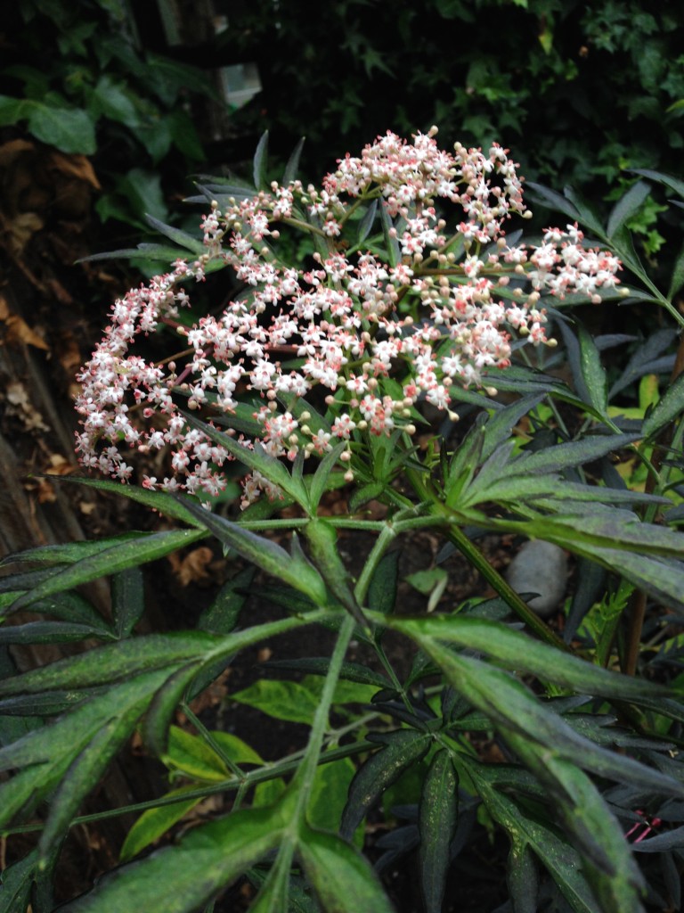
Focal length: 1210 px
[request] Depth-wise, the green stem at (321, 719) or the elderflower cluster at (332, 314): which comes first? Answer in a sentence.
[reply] Of the elderflower cluster at (332, 314) and the green stem at (321, 719), the one nearer the lens is the green stem.
